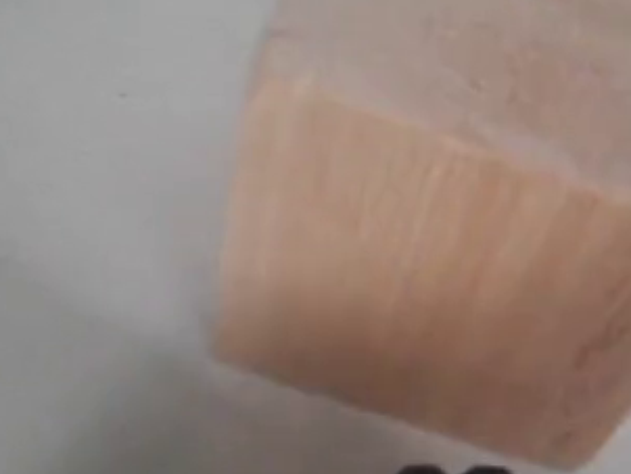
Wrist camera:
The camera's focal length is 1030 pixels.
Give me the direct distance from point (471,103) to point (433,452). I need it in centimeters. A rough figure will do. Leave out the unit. 6
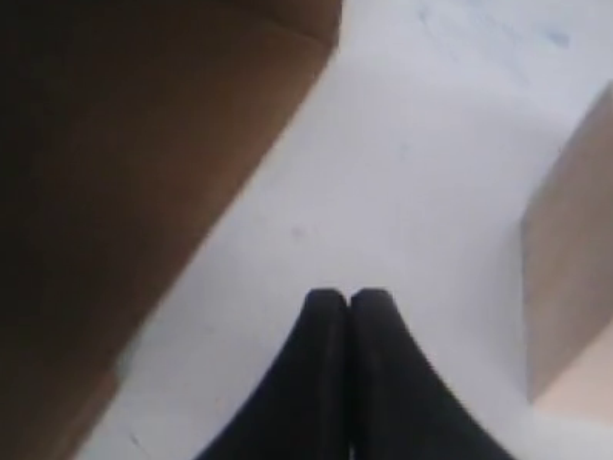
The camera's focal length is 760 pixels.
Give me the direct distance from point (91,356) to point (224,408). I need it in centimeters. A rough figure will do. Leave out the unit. 3
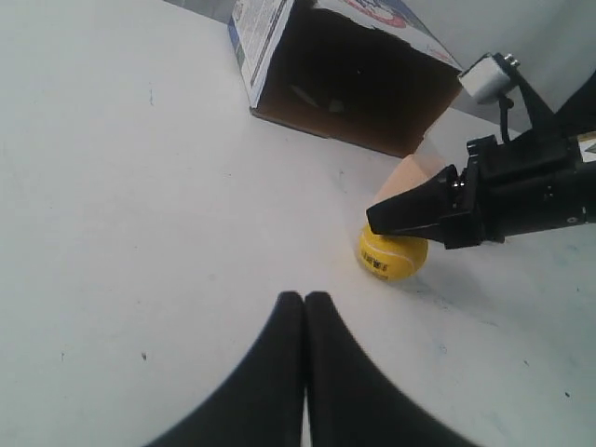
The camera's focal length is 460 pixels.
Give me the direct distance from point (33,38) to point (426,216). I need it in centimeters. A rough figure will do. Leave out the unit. 39
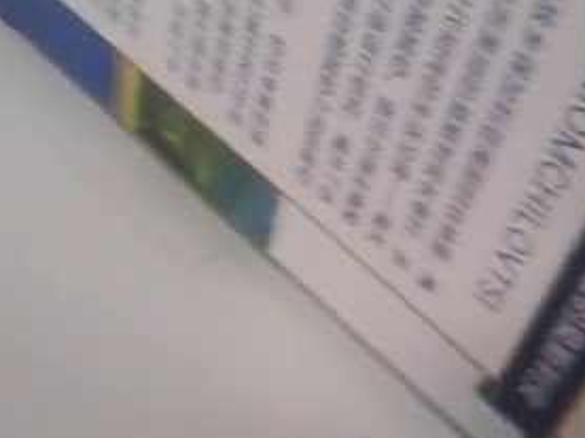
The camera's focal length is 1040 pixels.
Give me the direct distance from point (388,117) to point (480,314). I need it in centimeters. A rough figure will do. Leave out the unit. 3
